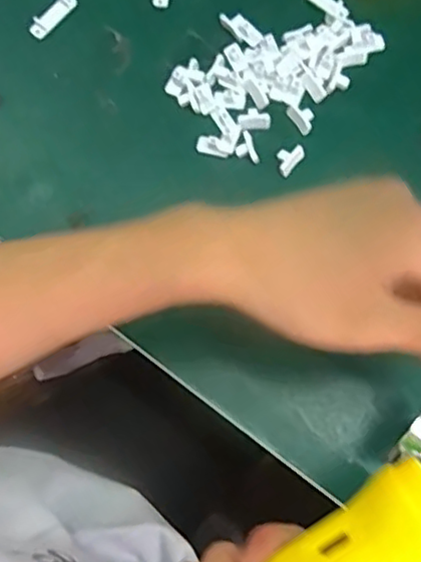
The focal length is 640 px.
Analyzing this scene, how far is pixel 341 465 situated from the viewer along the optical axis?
363 mm

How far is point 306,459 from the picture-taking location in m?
0.363

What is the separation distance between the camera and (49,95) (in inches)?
16.80

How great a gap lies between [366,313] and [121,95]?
0.240 metres

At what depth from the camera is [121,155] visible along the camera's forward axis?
416 millimetres

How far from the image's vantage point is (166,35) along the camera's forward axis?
1.433ft

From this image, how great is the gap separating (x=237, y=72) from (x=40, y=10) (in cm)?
13.8

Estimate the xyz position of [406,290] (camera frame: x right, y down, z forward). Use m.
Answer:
(0.085, 0.004, 0.277)

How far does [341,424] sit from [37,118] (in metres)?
0.269

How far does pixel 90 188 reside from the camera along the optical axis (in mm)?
412

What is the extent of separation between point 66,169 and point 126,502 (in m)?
0.243

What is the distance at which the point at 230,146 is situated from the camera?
1.335 feet

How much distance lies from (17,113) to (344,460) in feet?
0.969

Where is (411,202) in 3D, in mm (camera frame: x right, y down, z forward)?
(89, -34, 282)

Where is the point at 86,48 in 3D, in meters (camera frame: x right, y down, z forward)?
(-0.081, -0.153, 0.435)

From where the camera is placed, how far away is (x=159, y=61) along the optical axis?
1.408 feet

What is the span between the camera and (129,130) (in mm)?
420
